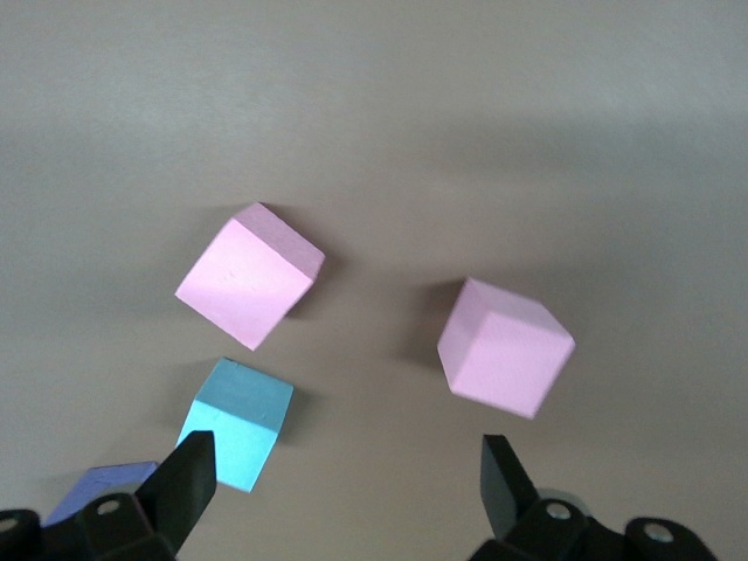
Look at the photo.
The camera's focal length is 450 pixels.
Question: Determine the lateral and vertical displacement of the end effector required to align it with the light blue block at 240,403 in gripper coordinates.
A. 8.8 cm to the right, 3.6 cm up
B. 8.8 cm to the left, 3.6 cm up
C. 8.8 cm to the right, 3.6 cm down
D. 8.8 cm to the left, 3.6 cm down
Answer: D.

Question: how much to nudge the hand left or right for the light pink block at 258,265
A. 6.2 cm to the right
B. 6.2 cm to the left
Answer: B.

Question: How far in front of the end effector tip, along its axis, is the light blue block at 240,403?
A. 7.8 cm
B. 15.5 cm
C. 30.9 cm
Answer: B.

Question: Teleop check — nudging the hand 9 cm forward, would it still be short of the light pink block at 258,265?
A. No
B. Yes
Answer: B.

